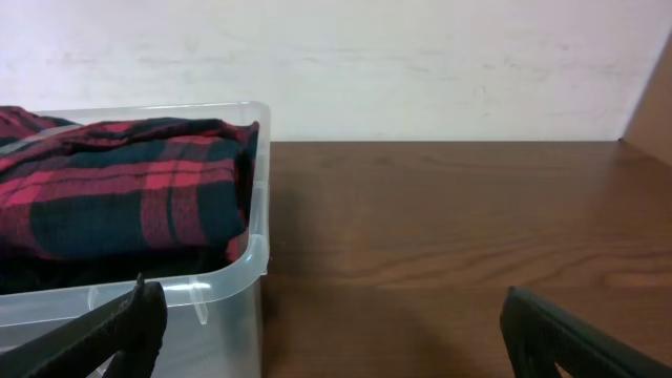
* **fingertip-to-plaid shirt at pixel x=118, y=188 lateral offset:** 0.11 m to the left
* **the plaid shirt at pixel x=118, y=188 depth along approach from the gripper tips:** 0.09 m
